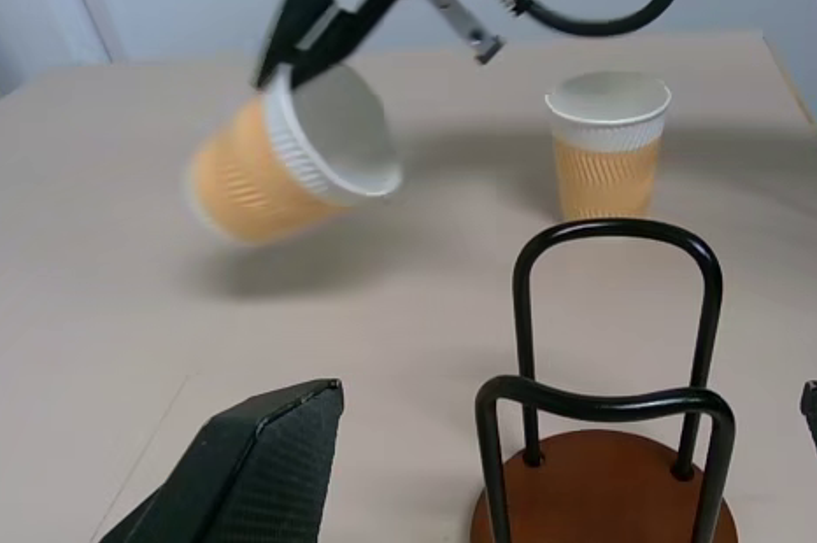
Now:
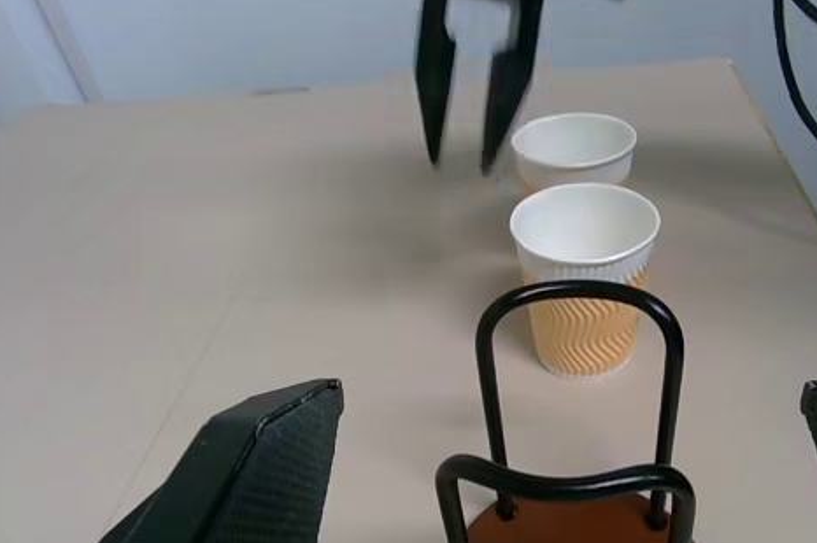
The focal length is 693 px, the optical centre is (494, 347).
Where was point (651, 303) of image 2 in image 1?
[692, 242]
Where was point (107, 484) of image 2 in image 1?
[136, 423]
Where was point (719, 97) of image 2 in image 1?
[752, 69]
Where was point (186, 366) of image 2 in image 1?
[214, 314]
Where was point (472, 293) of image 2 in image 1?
[500, 251]
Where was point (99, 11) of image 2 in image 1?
out of view
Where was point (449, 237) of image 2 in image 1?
[477, 197]
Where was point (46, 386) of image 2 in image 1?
[75, 329]
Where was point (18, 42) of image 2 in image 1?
out of view
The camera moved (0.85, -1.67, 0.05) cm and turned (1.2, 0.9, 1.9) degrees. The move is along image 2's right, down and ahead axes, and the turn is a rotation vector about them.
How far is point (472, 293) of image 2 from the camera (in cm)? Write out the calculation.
Same point in image 1: (500, 251)
Lens distortion: small
With the camera's turn undone = (500, 251) rotated by (-1.2, -0.9, -1.9) degrees = (486, 266)
Disparity in y = 266 - 293 = -27 px
Pixels from centre = 266 - 347 = -81 px
Depth = (focal length · move down - pixels from centre · move ahead) / disparity = (693 · (-1.67) - (-81) · 0.05) / (-27) = (-1157.31 - (-4.05)) / (-27) = -1153.26 / (-27) = 42.7 cm
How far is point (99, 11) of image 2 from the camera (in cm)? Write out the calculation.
Same point in image 1: out of view, so can't triangulate
Estimated depth ≈ 79.8 cm
